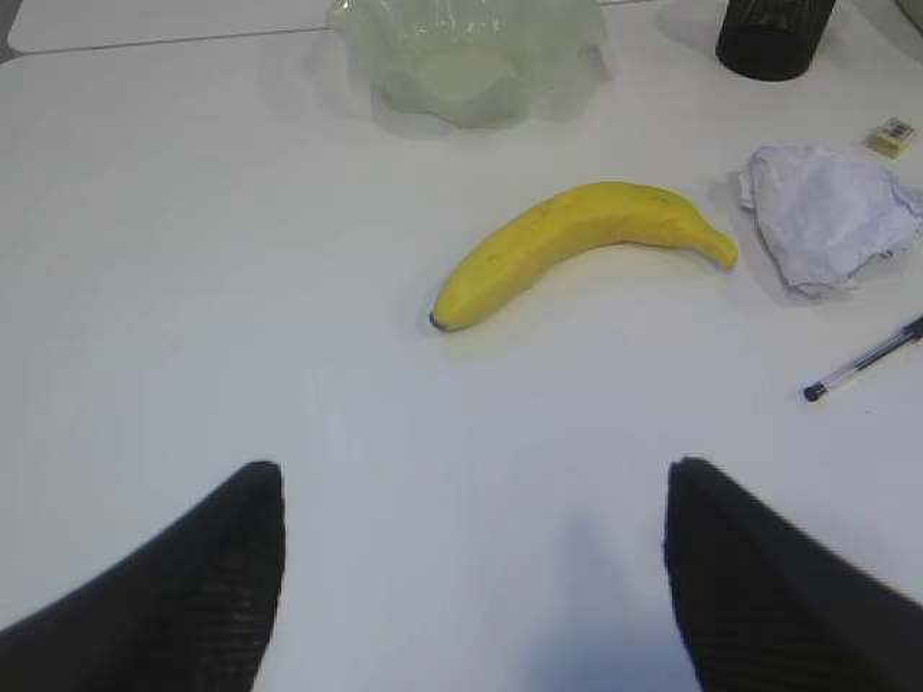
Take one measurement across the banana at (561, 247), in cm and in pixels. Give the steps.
Real size ≈ 16.7 cm
Opposite edges: (453, 272), (701, 216)
Apparent size = √((701 - 453)² + (272 - 216)²) = 254 px
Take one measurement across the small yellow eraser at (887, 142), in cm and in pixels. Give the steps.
Real size ≈ 3.1 cm
Opposite edges: (878, 152), (906, 124)
Apparent size = √((906 - 878)² + (152 - 124)²) = 40 px
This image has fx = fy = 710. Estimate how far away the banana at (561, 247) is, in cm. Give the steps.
Distance from the camera = focal length · real size / apparent size = 710 · 16.7 / 254 = 46.7 cm
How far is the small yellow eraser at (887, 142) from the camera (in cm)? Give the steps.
Distance from the camera = focal length · real size / apparent size = 710 · 3.1 / 40 = 55.0 cm
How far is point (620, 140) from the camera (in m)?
0.55
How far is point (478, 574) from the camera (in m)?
0.34
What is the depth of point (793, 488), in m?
0.37
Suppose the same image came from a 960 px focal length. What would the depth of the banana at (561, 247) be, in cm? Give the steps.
Distance from the camera = focal length · real size / apparent size = 960 · 16.7 / 254 = 63.1 cm
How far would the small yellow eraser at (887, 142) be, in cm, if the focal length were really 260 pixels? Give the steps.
Distance from the camera = focal length · real size / apparent size = 260 · 3.1 / 40 = 20.1 cm
